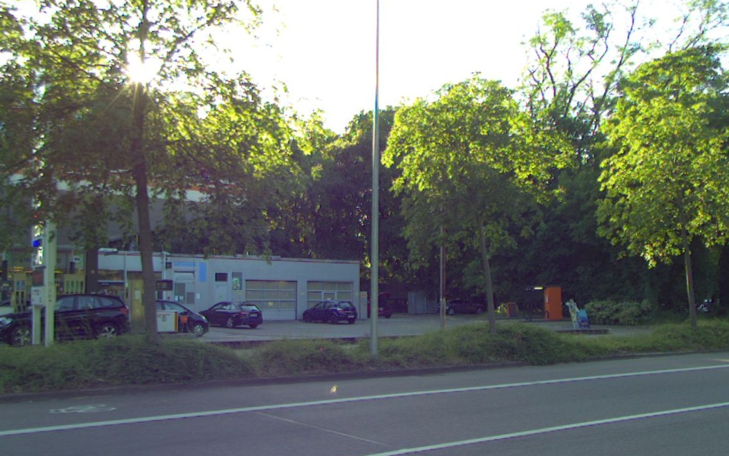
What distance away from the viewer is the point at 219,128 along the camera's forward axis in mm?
13996

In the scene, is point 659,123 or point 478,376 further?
point 659,123

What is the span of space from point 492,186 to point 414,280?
49037 mm

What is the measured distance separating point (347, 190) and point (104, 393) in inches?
2117

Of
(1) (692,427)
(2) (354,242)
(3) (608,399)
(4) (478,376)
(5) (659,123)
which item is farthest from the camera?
(2) (354,242)

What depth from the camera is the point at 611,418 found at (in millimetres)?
8180

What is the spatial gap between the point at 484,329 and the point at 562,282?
109ft

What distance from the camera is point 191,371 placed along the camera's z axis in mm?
12054

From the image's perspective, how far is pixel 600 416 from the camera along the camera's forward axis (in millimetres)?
8268

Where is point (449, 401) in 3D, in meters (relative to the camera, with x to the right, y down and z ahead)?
(1.15, 2.29, 9.41)

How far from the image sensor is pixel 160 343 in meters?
12.1

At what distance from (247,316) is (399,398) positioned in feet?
91.6

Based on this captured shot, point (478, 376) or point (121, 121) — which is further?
point (478, 376)

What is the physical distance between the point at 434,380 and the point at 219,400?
4363mm

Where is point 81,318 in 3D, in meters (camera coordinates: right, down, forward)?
(-5.47, 1.66, 12.52)

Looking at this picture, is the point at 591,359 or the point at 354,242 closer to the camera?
the point at 591,359

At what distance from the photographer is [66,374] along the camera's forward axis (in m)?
10.8

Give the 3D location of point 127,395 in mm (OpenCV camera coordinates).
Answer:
(-3683, 2494, 10073)

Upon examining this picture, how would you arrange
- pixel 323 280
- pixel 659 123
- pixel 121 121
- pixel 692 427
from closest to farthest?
pixel 692 427
pixel 121 121
pixel 659 123
pixel 323 280

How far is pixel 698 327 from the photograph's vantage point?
23740 mm

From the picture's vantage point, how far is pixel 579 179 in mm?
38613

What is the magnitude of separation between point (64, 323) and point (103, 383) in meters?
1.46

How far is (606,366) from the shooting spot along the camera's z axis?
14772 mm
